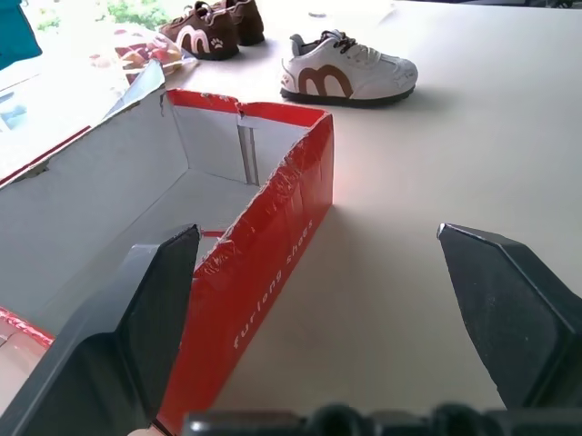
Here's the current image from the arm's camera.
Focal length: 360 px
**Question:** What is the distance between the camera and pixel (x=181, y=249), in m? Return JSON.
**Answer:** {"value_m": 0.088}

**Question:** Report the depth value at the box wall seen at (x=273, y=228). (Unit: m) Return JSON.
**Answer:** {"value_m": 0.203}

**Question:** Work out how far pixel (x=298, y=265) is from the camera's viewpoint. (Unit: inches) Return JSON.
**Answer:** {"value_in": 10.1}

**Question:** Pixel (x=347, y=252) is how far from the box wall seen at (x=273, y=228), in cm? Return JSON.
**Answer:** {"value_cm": 8.0}

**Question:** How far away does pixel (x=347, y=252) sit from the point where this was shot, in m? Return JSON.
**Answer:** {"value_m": 0.262}

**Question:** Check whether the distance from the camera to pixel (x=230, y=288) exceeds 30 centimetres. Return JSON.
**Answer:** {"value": false}

